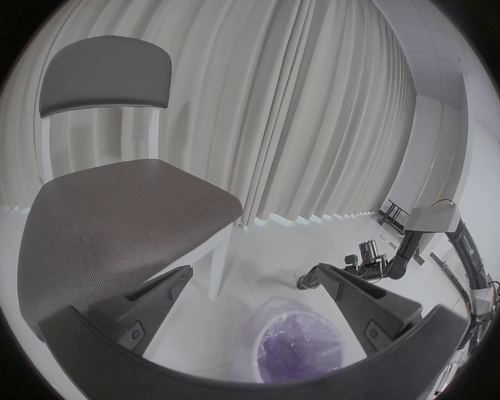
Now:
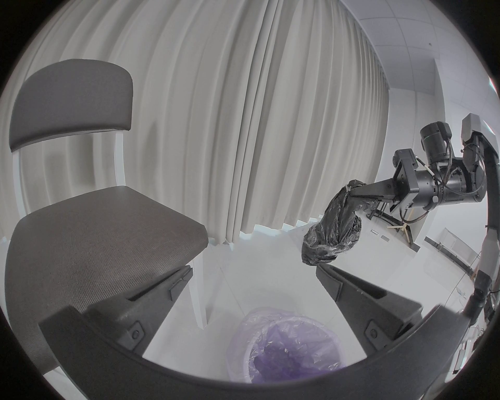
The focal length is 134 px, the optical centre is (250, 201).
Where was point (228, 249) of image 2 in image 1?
[242, 232]
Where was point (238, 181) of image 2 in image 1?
[261, 168]
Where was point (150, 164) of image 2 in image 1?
[179, 144]
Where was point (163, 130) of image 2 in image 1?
[194, 112]
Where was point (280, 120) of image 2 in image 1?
[307, 114]
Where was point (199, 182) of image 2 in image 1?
[224, 165]
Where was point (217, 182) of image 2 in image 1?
[240, 167]
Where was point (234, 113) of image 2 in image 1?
[264, 102]
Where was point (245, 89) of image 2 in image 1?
[276, 80]
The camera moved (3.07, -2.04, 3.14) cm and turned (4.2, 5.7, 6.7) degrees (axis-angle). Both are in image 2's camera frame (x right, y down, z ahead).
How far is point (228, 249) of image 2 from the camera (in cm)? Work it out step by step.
Same point in image 1: (242, 232)
Lens distortion: small
Corrected for the turn = (242, 232) rotated by (-4.2, -5.7, -6.7) degrees = (233, 244)
Shift in x = 233 - 228 = 5 px, too small to triangulate
Depth ~ 78.5 cm
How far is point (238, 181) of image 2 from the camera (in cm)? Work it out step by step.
Same point in image 1: (261, 168)
Lens distortion: small
Corrected for the turn = (261, 168) rotated by (-4.2, -5.7, -6.7) degrees = (244, 178)
Shift in x = 244 - 238 = 6 px, too small to triangulate
Depth ~ 67.4 cm
